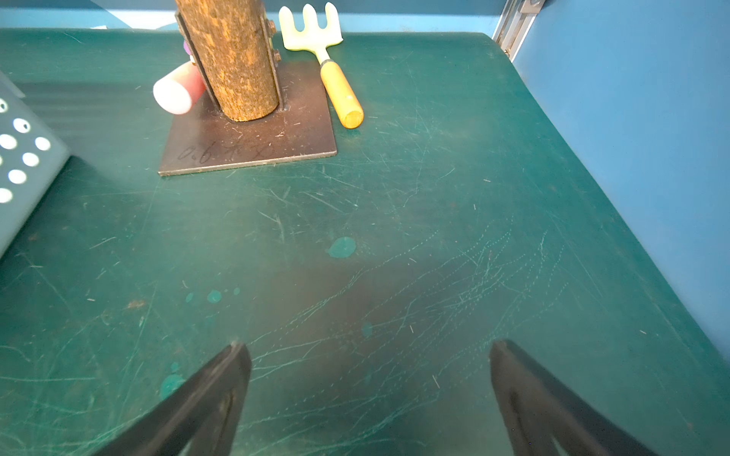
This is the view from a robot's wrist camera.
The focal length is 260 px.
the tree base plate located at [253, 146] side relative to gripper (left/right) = left
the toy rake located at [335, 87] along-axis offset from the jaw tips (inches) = 9
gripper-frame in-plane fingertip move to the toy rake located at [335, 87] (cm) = left: 3, then up: 8
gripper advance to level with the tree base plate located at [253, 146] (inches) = 7
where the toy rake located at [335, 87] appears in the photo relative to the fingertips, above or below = above
